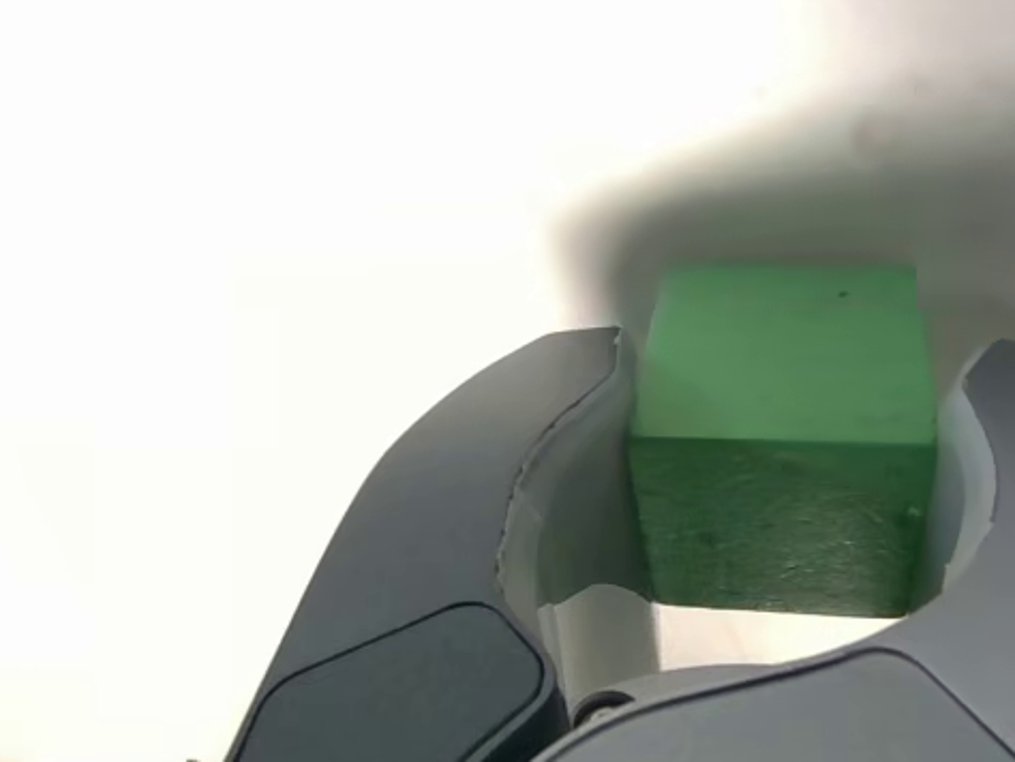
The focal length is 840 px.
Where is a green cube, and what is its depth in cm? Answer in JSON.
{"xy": [782, 446], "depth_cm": 10.3}
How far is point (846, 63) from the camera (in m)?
0.12
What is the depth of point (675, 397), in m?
0.11
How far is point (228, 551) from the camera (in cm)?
23.5
